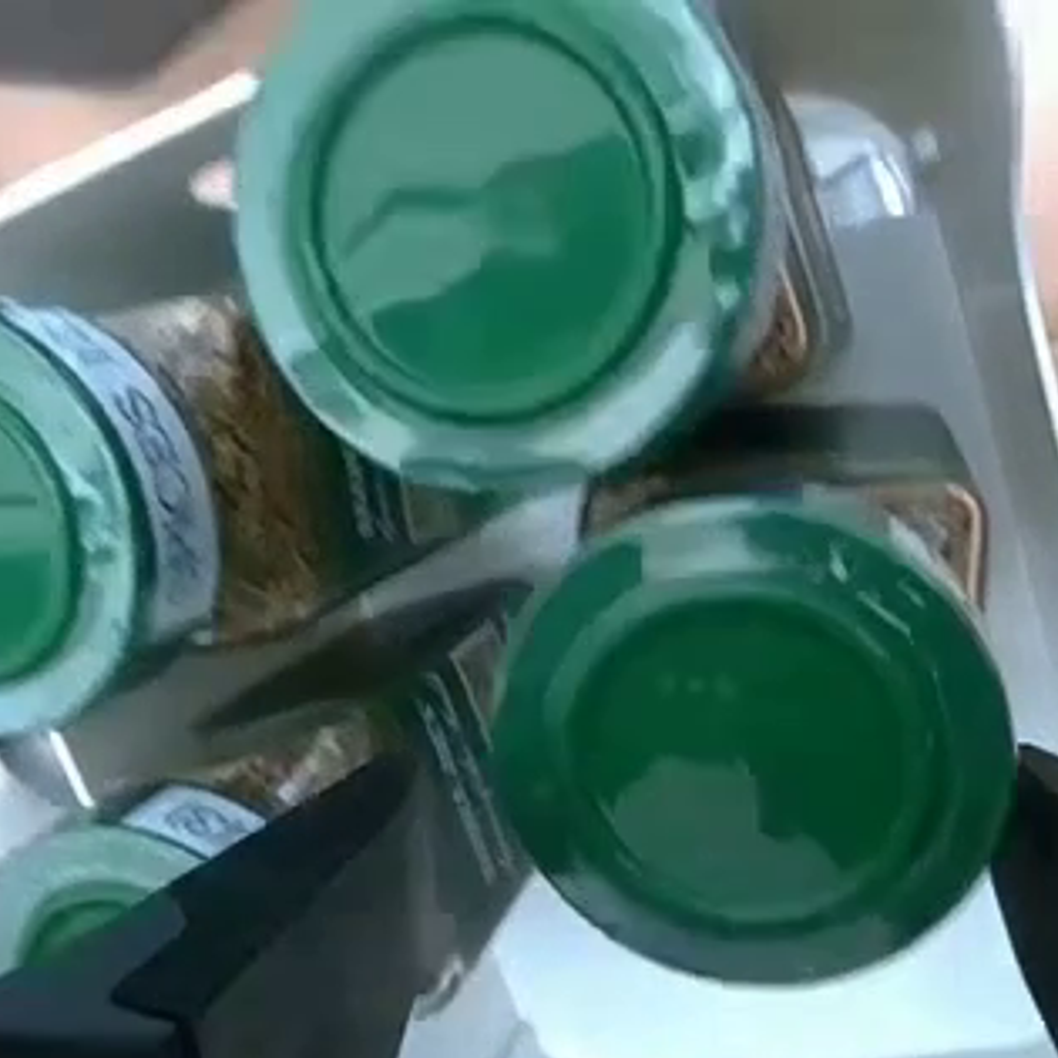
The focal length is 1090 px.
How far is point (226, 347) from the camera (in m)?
0.121
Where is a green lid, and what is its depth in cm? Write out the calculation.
Pixel: (757, 733)
Edges: (495, 742), (1012, 742)
Span in pixels = 1012 - 495 = 517 px
True span ≈ 4.0 cm
Distance = focal length · true span / span in pixels = 1090 · 4.0 / 517 = 8.4 cm
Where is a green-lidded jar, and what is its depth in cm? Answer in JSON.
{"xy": [515, 199], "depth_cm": 8.2}
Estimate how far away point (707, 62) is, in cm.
8.0
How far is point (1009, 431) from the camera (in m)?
0.182
